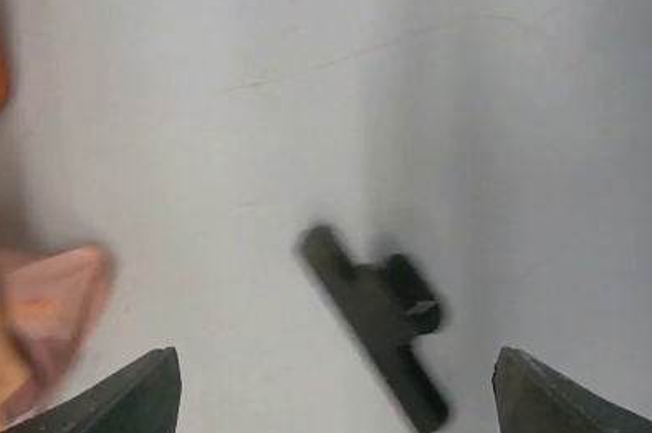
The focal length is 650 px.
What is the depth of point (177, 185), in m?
0.339
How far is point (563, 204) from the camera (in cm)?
22.6
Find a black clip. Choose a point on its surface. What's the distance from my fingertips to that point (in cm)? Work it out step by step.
Where the fingertips would meet: pixel (336, 361), depth ≈ 14.9 cm
Black clip: pixel (388, 301), depth ≈ 26.2 cm
Ahead = object depth − fingertip depth = 26.2 − 14.9 = 11.3 cm
Right of the fingertips ≈ 2.0 cm
Down from the fingertips ≈ -1.2 cm
Total distance = √(ahead² + right² + down²) = √(11.3² + 2.0² + (-1.2)²) = 11.5 cm
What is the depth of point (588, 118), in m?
0.217
